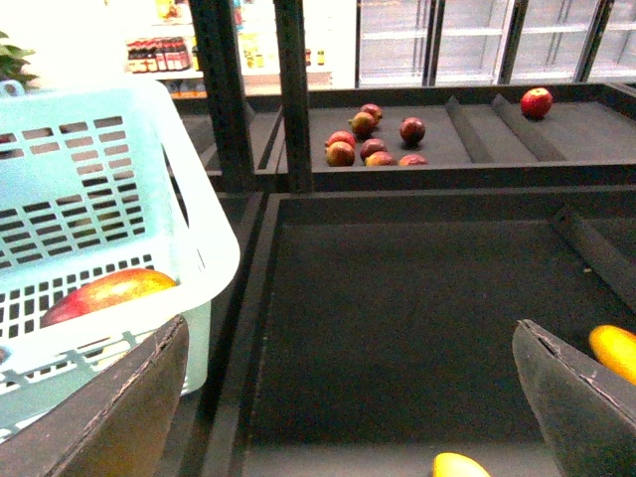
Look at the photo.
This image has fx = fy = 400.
Query: Estimate how far from the lens the point at (128, 406) is.
A) 14.8 cm
B) 7.3 cm
C) 10.4 cm
Result: B) 7.3 cm
Query: distance from camera to the point at (127, 295)?
A) 16.7 cm
B) 33.5 cm
C) 8.3 cm
D) 4.2 cm
Result: B) 33.5 cm
Query: Which of these is closer to the viewer: the point at (26, 224) or the point at (528, 394)?
A) the point at (528, 394)
B) the point at (26, 224)
Result: A) the point at (528, 394)
Query: Tell me the distance from the viewpoint to the point at (26, 303).
A) 40.0 cm
B) 27.4 cm
Result: A) 40.0 cm
Query: how far away is the point at (42, 199) from the camera in this shot
A) 69.6 cm
B) 39.4 cm
Result: B) 39.4 cm
Query: i need the depth for the point at (10, 311)
A) 40.1 cm
B) 74.7 cm
C) 139.2 cm
Result: A) 40.1 cm
